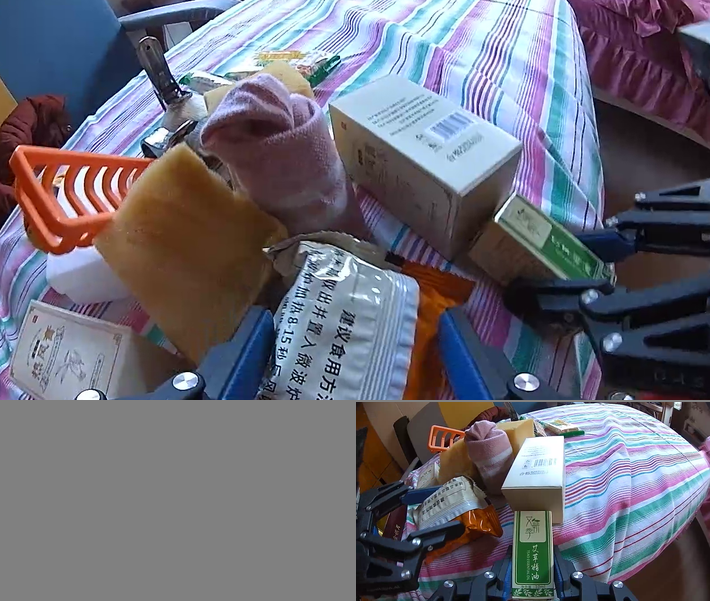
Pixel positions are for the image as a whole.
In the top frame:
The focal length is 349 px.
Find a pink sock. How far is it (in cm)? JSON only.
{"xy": [278, 148], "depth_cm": 13.0}
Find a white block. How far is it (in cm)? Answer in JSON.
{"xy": [91, 273], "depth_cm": 15.5}
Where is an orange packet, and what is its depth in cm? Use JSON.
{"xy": [434, 317], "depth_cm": 12.5}
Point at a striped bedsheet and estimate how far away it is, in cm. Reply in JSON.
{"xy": [477, 40], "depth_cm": 32.2}
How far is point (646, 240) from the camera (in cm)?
12.6
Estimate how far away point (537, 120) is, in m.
0.236
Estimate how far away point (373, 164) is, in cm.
18.3
